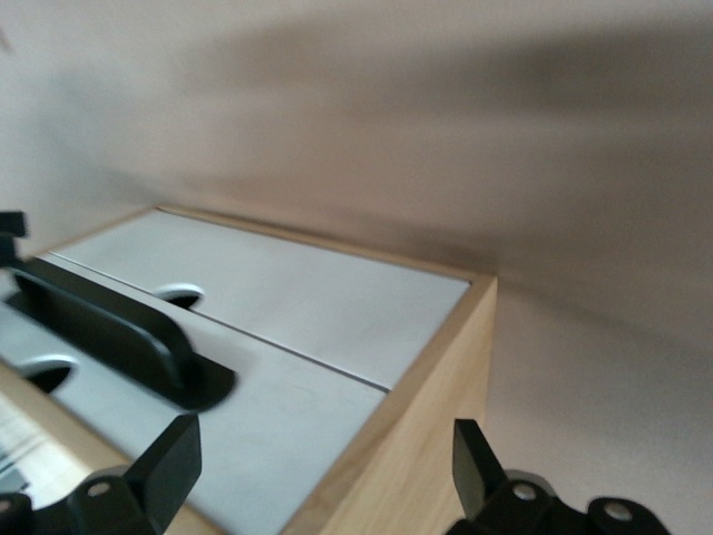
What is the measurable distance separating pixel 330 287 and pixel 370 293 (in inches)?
1.05

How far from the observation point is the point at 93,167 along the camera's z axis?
0.478 meters

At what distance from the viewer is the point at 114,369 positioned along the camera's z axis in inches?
8.61

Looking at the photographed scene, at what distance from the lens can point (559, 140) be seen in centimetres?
21.1

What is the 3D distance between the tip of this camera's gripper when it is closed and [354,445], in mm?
14

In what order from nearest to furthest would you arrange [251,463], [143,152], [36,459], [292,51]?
[251,463] → [36,459] → [292,51] → [143,152]

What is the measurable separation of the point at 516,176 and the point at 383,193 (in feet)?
0.280

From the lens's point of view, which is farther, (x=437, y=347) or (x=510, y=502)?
(x=437, y=347)

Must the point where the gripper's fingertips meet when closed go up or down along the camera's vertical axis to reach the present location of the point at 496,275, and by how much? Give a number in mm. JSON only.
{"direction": "up", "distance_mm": 56}

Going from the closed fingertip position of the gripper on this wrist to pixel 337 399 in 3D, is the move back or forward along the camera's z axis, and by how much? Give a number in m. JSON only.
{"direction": "forward", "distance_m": 0.026}

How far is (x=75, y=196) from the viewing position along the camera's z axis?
0.538 m

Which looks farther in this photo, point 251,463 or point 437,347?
point 437,347

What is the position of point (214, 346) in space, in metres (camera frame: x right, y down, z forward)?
(-0.076, 0.041, 0.227)

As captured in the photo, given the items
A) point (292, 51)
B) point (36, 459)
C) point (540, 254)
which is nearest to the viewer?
point (36, 459)

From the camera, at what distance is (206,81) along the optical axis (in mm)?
322

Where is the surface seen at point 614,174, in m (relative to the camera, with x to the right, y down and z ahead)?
(0.122, -0.045, 0.204)

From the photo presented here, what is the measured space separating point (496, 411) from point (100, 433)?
25.1 cm

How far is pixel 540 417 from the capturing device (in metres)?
0.295

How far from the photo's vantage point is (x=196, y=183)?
0.387 meters

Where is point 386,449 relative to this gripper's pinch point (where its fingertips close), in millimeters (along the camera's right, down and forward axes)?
(21, 12, 6)

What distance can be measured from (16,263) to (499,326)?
1.025 feet

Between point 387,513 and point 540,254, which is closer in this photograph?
point 387,513

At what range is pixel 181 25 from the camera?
31.0 cm

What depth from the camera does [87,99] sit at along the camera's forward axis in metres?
0.422

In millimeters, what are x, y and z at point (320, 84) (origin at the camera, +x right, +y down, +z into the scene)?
(-25, -116, 270)

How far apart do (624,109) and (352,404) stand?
0.582 ft

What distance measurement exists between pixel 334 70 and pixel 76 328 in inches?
8.46
